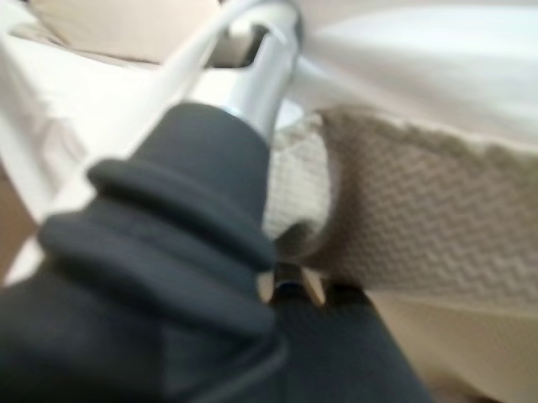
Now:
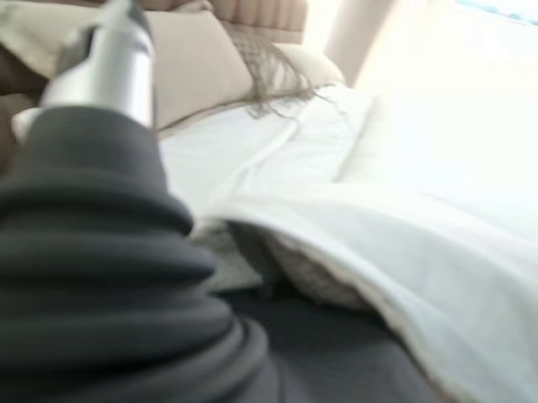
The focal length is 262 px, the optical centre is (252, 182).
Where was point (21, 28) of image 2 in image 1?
out of view
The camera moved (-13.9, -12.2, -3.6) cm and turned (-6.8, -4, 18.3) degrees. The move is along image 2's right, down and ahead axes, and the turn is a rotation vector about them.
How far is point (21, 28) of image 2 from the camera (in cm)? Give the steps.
Match in image 1: out of view, so can't triangulate
Estimated depth ≈ 58.9 cm
